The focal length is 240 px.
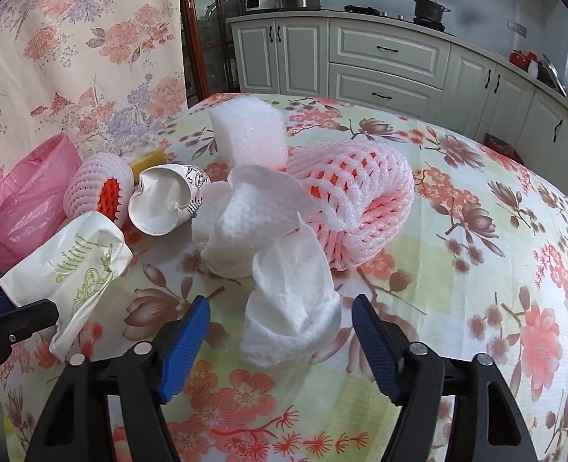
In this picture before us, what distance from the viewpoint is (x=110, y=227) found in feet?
0.39

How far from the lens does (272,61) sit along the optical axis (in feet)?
4.79

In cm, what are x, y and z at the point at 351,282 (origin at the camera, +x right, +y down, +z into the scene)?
(4.4, 3.3, 15.4)

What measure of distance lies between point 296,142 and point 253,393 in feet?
0.81

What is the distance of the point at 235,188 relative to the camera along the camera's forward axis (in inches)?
4.96

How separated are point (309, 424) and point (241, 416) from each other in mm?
38

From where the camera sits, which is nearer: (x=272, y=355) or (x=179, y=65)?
(x=272, y=355)

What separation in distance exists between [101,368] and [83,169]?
179mm

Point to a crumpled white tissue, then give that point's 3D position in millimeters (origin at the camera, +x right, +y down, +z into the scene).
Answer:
[291,318], at (3, 38, 101)

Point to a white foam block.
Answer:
[250, 134]

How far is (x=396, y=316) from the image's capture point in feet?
0.45

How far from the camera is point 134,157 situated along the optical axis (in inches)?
9.24

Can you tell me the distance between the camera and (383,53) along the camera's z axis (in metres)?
1.08

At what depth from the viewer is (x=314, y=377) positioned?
11.8 centimetres

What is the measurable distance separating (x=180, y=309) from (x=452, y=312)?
187 millimetres

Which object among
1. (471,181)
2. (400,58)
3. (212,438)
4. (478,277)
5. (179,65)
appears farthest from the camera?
(400,58)

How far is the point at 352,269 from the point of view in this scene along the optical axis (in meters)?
0.16

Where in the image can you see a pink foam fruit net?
[359, 198]

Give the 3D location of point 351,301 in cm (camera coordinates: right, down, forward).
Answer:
(4.2, 4.4, 14.6)

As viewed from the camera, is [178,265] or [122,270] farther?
[178,265]
